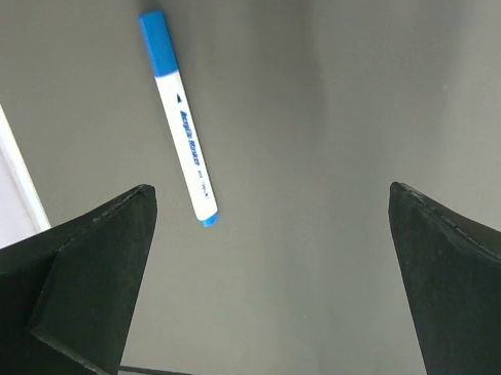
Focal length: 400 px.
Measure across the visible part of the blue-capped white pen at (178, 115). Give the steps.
Actual span ≈ 12.1 cm
Opposite edges: (149, 11), (210, 225)
Span in the image = √((210 - 149)² + (225 - 11)²) = 223 px
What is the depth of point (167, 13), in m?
0.192
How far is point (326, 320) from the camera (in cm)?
26.6
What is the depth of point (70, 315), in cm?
8.9
